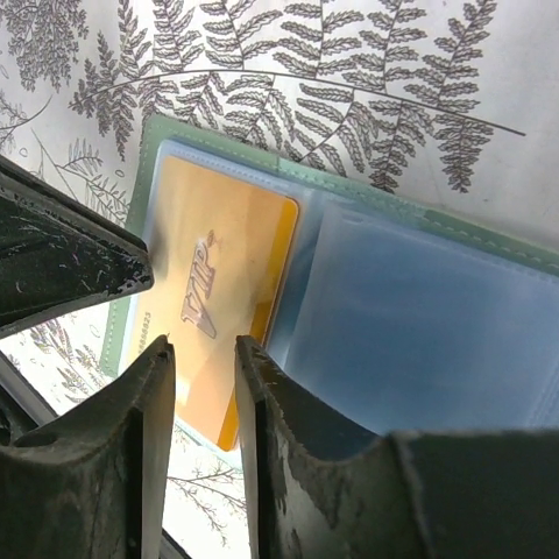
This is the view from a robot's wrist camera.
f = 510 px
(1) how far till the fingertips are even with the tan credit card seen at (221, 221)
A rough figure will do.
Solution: approx. 3 cm
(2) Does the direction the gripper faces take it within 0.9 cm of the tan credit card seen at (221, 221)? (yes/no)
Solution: no
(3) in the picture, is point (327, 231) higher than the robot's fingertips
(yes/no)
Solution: yes
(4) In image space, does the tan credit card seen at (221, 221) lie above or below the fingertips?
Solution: above
